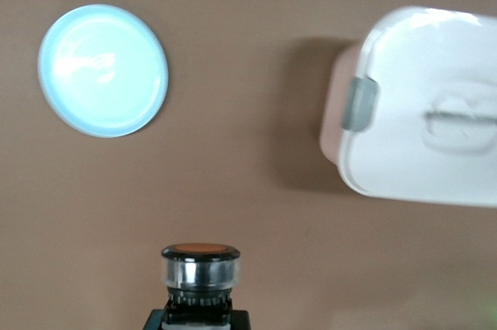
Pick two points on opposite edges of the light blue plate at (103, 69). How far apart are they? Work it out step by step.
True size ≈ 19.0 cm
Edge pixels: (46, 99), (159, 42)
Size in the image = √((159 - 46)² + (99 - 42)²) = 127 px
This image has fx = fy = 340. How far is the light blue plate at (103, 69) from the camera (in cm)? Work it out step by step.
Distance = focal length · true size / size in the image = 340 · 19.0 / 127 = 50.9 cm
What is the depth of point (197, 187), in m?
0.605
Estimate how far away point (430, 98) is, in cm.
43.8
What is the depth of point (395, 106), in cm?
43.6
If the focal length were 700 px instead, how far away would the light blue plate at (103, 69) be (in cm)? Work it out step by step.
Distance = focal length · true size / size in the image = 700 · 19.0 / 127 = 104.7 cm
